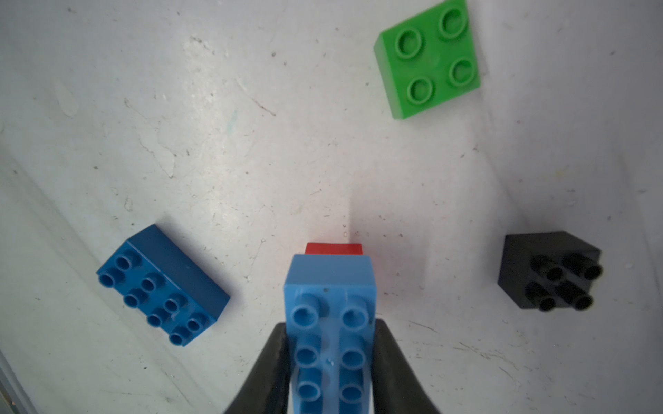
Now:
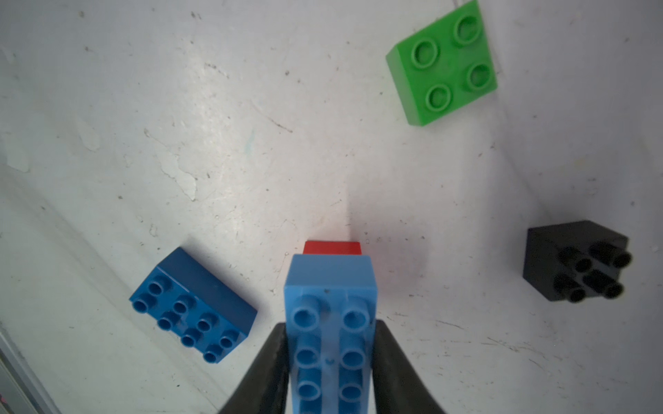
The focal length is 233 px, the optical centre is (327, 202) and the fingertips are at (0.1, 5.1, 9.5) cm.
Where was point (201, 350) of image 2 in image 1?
[167, 331]
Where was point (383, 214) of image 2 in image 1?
[362, 208]
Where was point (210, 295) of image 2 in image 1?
[182, 276]
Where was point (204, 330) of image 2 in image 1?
[171, 310]
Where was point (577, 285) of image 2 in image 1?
[548, 294]
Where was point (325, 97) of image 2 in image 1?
[310, 82]
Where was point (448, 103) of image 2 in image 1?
[429, 96]
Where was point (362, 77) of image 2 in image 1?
[349, 66]
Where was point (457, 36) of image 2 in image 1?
[442, 28]
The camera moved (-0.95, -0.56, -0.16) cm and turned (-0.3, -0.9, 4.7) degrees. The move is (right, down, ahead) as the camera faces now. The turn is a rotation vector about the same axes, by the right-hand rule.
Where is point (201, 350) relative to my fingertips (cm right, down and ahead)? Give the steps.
In image 1: (167, 331)
Lens distortion: small
With the camera's turn undone = (167, 331) rotated by (0.3, 0.9, -4.7) degrees = (184, 340)
Disparity in x = 184 - 201 = -17 px
Pixels from centre = 184 - 327 = -143 px
Depth = (focal length * move right - pixels from centre * move ahead) / disparity = (233 * (-0.95) - (-143) * (-0.16)) / (-17) = (-221.35 - 22.88) / (-17) = -244.23 / (-17) = 14.4 cm
Right of the camera ≈ -7.8 cm
Down from the camera ≈ 8.5 cm
Offset = (right, down, depth) - fingertips = (-7.8, 8.5, 14.4) - (0.1, 5.1, 9.5) = (-7.9, 3.4, 4.9) cm
Is that point where the fingertips would close? no
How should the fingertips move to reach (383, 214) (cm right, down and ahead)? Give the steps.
In image 1: (362, 208)
Lens distortion: small
With the camera's turn undone = (362, 208) rotated by (0.3, 0.9, -4.7) degrees = (366, 204)
Disparity in x = 366 - 383 = -17 px
Pixels from centre = 366 - 327 = 39 px
Depth = (focal length * move right - pixels from centre * move ahead) / disparity = (233 * (-0.95) - 39 * (-0.16)) / (-17) = (-221.35 - (-6.24)) / (-17) = -215.11 / (-17) = 12.7 cm
Right of the camera = (x - centre x) * depth / focal length = (383 - 327) * 12.7 / 233 = 3.1 cm
Down from the camera = (y - centre y) * depth / focal length = (214 - 202) * 12.7 / 233 = 0.7 cm
Offset = (right, down, depth) - fingertips = (3.1, 0.7, 12.7) - (0.1, 5.1, 9.5) = (3.0, -4.4, 3.2) cm
Is that point where the fingertips would close? no
